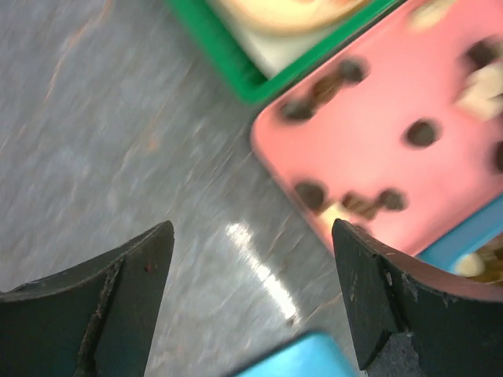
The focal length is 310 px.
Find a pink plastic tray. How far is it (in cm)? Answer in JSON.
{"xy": [348, 148], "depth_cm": 33.4}
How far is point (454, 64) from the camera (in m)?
0.328
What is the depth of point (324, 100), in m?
0.325
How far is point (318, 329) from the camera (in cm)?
34.4
